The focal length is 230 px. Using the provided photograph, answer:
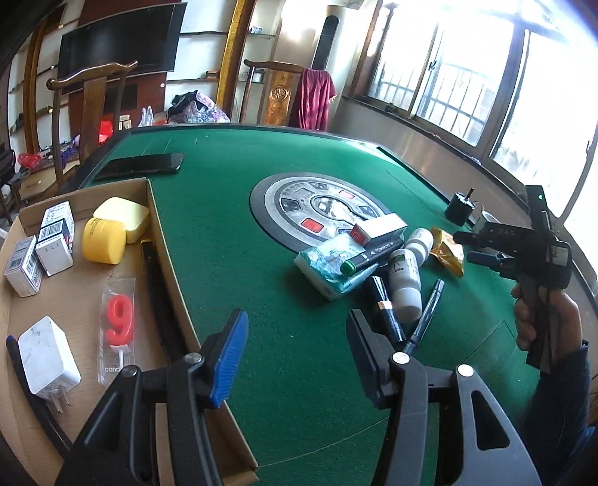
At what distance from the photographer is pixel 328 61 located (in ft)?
4.47

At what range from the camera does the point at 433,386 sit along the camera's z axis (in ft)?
0.20

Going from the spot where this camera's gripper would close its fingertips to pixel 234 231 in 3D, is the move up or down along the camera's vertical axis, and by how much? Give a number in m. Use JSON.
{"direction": "up", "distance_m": 0.057}

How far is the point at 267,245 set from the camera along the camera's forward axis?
23.8 cm

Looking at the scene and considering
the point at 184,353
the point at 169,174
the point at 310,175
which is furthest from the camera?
the point at 310,175

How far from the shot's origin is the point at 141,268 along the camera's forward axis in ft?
0.56

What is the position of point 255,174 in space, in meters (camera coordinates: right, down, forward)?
(-0.067, -0.125, 0.350)

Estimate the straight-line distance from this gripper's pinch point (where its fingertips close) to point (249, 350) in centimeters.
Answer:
5.4

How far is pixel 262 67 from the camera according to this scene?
36.75 inches

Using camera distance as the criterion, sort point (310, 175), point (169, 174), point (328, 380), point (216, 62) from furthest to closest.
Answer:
point (216, 62) > point (310, 175) > point (169, 174) > point (328, 380)

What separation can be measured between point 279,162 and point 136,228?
0.967ft

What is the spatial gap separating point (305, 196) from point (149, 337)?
268 mm

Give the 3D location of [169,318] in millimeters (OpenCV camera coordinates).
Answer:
(-91, 47, 141)

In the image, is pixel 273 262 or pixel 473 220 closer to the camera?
pixel 273 262

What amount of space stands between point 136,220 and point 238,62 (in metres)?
2.04

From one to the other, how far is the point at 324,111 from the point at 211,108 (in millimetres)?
929

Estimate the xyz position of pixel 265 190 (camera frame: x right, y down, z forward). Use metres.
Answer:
(-0.045, -0.089, 0.318)

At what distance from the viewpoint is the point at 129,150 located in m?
0.35

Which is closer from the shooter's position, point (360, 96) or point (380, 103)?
point (380, 103)

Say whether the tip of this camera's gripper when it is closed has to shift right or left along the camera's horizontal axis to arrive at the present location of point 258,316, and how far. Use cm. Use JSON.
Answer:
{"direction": "left", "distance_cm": 3.0}

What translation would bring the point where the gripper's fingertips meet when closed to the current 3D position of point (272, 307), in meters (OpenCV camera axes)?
(-0.020, 0.010, 0.055)

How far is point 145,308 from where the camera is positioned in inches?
5.74

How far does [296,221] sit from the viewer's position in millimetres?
277

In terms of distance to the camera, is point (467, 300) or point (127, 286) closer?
point (127, 286)

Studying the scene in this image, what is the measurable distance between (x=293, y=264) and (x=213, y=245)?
3.27 inches

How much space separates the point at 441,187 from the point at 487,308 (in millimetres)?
1201

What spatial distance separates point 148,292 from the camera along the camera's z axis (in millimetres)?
157
